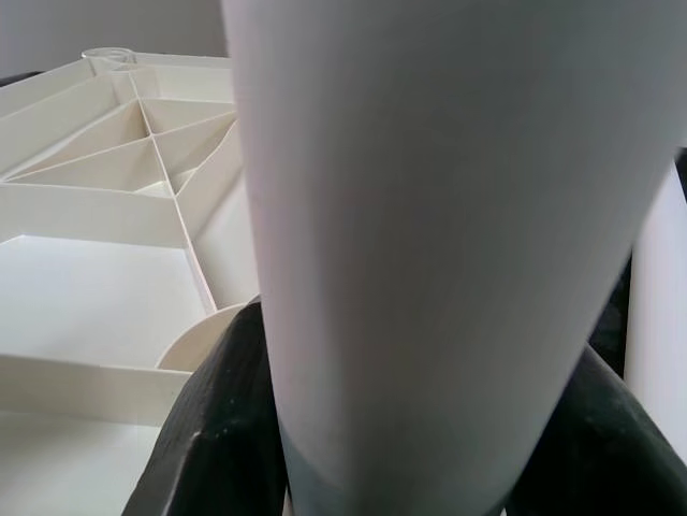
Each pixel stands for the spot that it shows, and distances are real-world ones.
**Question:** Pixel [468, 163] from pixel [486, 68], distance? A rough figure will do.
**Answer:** 1 centimetre

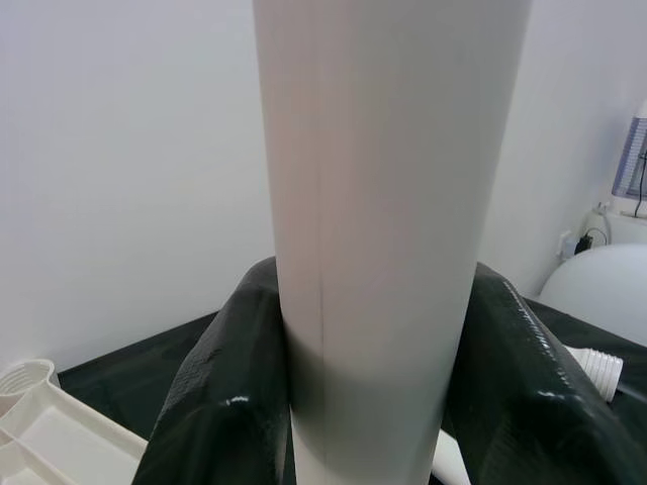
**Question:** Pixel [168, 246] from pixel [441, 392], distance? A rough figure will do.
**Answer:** 50 centimetres

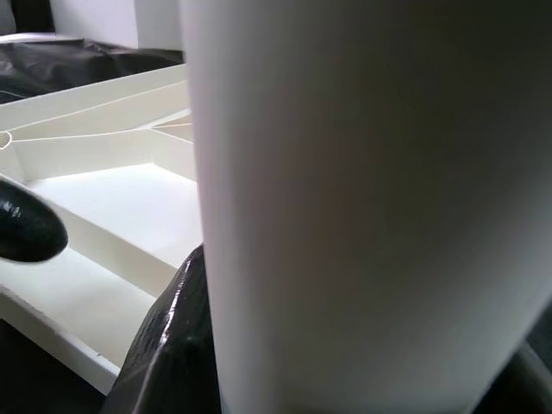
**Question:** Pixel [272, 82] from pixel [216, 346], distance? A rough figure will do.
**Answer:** 5 centimetres

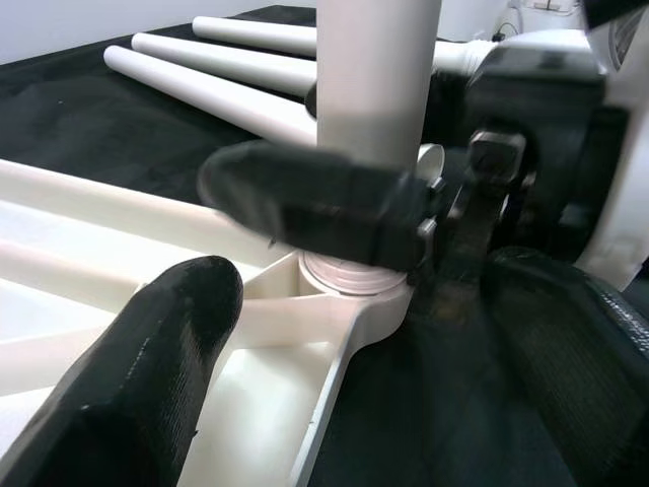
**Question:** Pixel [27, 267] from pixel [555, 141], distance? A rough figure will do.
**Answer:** 22 centimetres

